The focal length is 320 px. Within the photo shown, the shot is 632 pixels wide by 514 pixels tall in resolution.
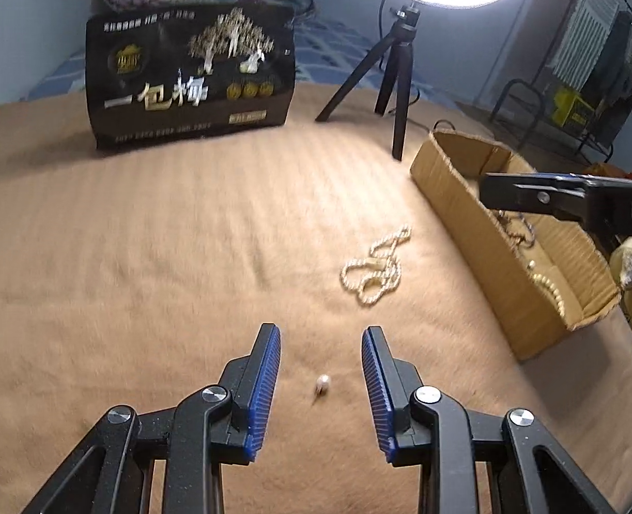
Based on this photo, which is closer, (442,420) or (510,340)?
(442,420)

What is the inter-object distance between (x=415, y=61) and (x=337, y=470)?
2035mm

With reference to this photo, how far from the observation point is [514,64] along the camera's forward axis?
1.64 meters

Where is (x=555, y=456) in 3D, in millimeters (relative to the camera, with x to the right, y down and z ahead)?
(53, 44, 45)

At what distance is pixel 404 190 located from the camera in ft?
1.14

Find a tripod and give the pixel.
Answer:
(396, 72)

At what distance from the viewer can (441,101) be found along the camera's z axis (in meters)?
0.67

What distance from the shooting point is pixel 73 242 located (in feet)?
0.67

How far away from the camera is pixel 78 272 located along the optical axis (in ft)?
0.63

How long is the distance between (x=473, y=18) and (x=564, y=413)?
2103 millimetres

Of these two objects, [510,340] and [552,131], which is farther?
[552,131]

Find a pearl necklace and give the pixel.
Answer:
[376,266]

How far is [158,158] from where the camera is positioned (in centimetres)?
29.0

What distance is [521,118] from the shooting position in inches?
76.93

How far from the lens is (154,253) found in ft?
0.72

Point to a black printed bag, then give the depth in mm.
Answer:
(191,77), 278 mm

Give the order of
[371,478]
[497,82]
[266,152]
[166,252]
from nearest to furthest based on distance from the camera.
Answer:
[371,478] < [166,252] < [266,152] < [497,82]

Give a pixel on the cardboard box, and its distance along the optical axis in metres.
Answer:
(473, 232), 0.270 metres

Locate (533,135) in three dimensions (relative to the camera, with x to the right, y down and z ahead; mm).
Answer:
(1604, -890, 1826)

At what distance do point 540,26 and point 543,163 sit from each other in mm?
1072
